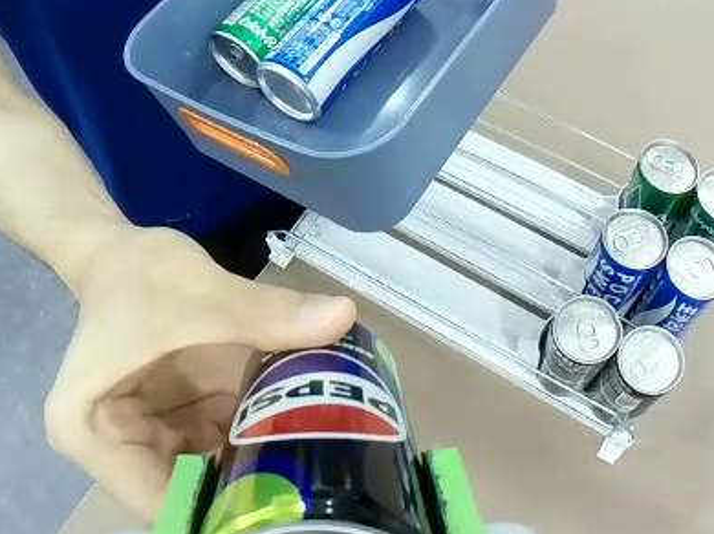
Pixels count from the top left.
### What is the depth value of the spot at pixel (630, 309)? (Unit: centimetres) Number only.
54.0

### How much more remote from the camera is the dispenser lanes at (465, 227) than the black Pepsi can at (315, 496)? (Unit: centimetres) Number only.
53.5

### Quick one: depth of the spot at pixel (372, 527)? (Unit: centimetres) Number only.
9.7

